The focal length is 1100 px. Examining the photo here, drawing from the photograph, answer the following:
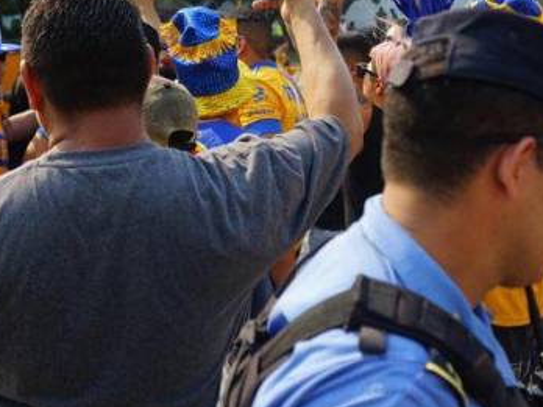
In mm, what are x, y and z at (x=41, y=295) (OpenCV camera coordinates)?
(-474, 189, 2371)

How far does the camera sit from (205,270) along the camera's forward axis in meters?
2.45

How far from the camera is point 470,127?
1595 mm

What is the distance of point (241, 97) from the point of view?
558 centimetres

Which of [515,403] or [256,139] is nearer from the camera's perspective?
[515,403]

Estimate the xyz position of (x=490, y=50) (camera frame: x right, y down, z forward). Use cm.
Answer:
(32, -23, 159)

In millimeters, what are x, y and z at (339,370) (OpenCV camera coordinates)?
(87, 209, 1388)

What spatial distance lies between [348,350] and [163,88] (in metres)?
3.02

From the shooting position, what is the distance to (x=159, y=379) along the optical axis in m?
2.46

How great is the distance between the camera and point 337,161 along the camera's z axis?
8.82 ft

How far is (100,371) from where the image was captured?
242 centimetres

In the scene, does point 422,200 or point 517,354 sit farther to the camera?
point 517,354

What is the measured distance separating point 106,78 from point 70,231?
0.36m

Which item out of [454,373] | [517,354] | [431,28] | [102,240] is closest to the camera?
[454,373]

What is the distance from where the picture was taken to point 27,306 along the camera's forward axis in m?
2.38

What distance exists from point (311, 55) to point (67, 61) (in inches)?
24.1

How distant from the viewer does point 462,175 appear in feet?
5.27

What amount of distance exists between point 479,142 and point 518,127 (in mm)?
65

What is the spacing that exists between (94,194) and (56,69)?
0.31m

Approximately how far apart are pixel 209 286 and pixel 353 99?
0.64 metres

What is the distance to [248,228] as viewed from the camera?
8.18 feet

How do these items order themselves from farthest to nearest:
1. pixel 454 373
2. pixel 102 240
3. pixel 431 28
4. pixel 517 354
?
pixel 517 354, pixel 102 240, pixel 431 28, pixel 454 373

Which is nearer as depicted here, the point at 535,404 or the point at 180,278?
the point at 535,404
